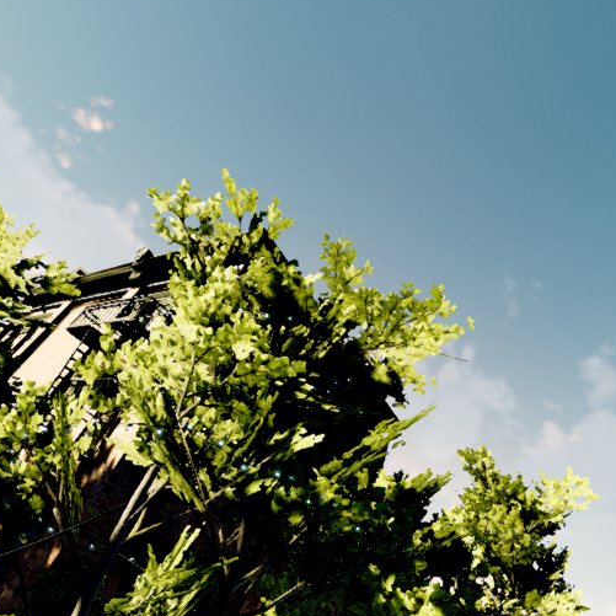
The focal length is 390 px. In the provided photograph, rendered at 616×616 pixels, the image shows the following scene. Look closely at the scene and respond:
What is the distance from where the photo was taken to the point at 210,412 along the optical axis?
5.82 metres

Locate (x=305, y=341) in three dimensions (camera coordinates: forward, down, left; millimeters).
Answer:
(6056, 518, 20)

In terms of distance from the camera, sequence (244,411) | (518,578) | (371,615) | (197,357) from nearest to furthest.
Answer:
(197,357) < (244,411) < (371,615) < (518,578)

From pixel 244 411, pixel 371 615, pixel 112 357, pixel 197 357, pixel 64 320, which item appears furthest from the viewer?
pixel 64 320

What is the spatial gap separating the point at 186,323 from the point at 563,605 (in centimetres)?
2207

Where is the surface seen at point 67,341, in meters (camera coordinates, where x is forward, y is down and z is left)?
(14.99, 1.23, 8.69)

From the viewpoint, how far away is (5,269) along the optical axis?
7.90 meters

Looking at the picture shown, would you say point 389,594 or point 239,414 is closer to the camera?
point 239,414

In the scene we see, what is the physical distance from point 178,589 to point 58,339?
488 inches

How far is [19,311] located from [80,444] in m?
6.38

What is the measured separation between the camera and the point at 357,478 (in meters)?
4.77

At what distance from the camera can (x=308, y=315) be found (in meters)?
5.68

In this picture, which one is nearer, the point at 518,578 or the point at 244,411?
the point at 244,411

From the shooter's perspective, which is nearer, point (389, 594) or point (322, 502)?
point (322, 502)

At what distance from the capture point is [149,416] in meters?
5.09

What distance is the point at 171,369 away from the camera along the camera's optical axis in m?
4.32

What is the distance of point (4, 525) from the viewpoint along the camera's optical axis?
17.5 feet

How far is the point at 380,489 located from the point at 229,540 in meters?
2.64

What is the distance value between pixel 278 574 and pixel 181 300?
7.88m

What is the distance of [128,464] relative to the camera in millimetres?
8132

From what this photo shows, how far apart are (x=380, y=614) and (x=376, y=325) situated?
20.9ft

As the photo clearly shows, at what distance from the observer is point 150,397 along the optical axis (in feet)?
17.4

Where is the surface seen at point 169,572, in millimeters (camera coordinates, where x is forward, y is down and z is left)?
(3691, 2447, 1271)
